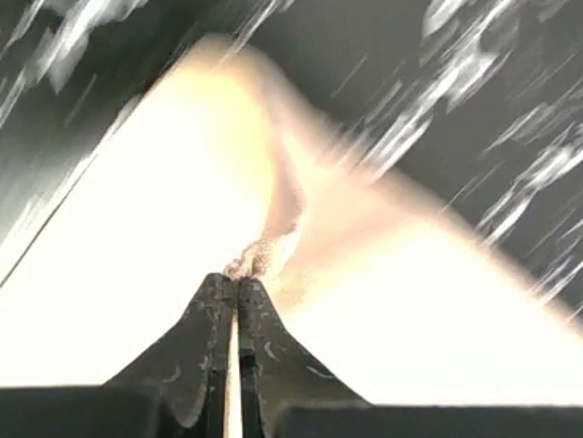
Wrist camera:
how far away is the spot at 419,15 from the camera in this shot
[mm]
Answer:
Around 275 millimetres.
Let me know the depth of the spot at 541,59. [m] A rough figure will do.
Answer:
Maybe 0.31 metres.
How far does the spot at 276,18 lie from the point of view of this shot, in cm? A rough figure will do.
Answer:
It's roughly 25 centimetres from the lens.
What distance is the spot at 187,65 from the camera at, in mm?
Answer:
Around 238 millimetres.
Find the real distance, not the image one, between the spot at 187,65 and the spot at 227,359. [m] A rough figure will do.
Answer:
Approximately 0.17 metres.
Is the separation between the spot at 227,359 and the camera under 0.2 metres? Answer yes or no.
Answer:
yes
